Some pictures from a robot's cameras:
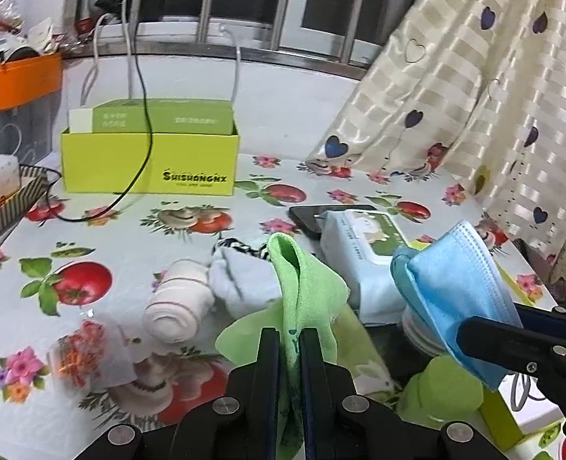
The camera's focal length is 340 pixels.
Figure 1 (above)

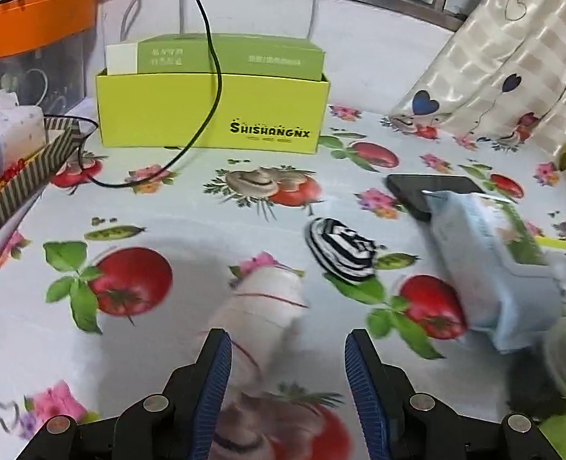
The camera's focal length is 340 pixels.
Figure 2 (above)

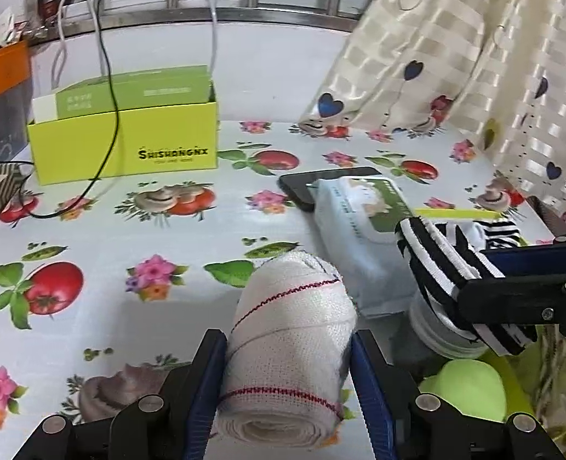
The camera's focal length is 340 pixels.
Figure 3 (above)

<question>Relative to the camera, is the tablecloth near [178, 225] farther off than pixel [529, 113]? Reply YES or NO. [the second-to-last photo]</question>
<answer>NO</answer>
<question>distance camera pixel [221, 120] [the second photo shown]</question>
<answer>About 14.6 inches</answer>
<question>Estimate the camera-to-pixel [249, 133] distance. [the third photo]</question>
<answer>About 22.7 inches</answer>
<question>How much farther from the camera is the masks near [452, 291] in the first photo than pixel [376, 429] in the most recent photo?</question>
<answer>2.0 inches</answer>
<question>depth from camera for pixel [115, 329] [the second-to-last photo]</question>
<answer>About 7.9 inches</answer>
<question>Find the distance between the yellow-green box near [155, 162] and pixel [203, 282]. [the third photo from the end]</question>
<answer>About 10.4 inches</answer>
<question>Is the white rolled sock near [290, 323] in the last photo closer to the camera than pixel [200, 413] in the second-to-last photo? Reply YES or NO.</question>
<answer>NO</answer>
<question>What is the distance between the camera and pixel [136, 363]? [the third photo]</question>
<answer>About 8.5 inches</answer>
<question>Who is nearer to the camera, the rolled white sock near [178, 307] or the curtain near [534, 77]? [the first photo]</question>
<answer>The rolled white sock</answer>
